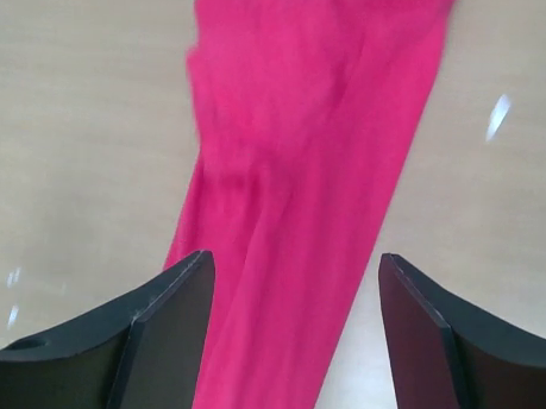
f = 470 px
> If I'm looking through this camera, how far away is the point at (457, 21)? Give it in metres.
Roughly 0.409 metres from the viewpoint.
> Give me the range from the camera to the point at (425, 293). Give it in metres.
I'd estimate 0.103 metres.
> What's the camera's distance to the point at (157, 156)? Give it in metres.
The camera is 0.493 metres from the point at (157, 156).
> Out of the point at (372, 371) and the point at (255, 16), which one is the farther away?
The farther one is the point at (255, 16).
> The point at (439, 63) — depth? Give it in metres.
It's 0.406 metres away.
